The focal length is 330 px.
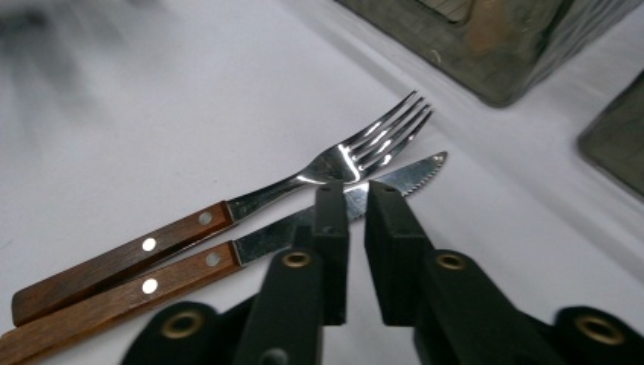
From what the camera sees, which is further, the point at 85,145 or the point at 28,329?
the point at 85,145

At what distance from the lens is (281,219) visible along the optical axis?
14.7 centimetres

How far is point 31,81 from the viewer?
227mm

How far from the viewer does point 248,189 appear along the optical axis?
164 mm

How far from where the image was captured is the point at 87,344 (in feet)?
0.448

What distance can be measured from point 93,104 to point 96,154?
43mm

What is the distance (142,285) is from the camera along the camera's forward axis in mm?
135

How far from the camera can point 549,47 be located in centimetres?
14.2

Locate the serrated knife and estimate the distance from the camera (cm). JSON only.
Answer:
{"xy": [266, 241], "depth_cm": 14.2}

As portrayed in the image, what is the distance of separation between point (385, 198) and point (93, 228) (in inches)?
5.98

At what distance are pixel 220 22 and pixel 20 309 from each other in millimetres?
199

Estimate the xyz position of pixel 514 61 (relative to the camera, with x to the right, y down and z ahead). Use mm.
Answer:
(85, -54, 145)

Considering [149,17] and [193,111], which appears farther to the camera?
[149,17]

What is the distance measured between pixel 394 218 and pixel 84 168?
0.184 metres

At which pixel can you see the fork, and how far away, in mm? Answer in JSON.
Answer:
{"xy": [334, 163], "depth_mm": 161}

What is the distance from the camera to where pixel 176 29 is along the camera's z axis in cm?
23.4

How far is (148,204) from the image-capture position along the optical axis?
166 mm

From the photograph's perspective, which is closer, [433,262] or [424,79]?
[433,262]

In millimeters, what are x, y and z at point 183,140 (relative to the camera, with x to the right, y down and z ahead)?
(-77, -23, 184)
